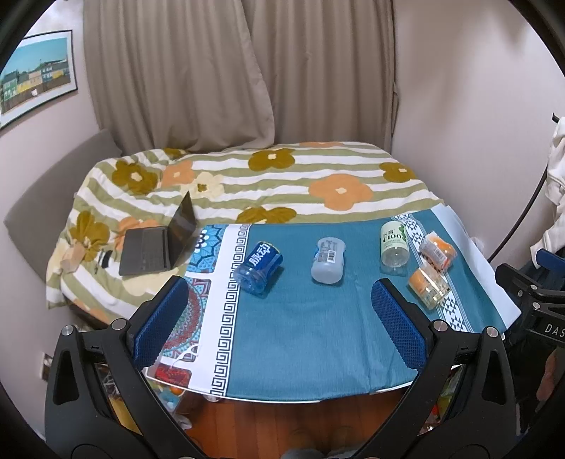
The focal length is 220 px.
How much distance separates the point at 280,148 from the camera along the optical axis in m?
1.288

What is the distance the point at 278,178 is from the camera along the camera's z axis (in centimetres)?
106.7

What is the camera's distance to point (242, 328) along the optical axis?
1.135ft

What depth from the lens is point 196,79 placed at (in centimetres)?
113.3

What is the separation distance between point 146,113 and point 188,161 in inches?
21.51

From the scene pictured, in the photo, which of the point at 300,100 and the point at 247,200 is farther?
the point at 300,100

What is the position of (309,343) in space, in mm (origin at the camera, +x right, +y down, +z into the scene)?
(48, 211, 317)

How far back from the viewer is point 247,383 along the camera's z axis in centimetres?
26.5

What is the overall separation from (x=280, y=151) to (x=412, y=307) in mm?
1253

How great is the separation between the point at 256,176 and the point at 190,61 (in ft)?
2.967

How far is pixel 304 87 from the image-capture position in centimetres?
130.2

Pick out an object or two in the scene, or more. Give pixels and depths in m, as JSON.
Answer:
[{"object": "teal-clothed table", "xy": [318, 339], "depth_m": 0.322}, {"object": "open laptop", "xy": [159, 240], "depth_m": 0.803}, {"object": "green label", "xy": [394, 244], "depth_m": 0.394}, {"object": "flowered bed", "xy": [268, 183], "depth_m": 1.045}]

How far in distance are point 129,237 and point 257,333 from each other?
76.0 cm

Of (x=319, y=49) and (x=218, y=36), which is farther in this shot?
(x=319, y=49)

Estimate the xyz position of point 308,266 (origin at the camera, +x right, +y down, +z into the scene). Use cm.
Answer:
(5.8, 10.4, 44.6)

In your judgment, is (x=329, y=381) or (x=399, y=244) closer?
(x=329, y=381)

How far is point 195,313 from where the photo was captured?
1.201 ft

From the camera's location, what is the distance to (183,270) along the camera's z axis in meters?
0.681
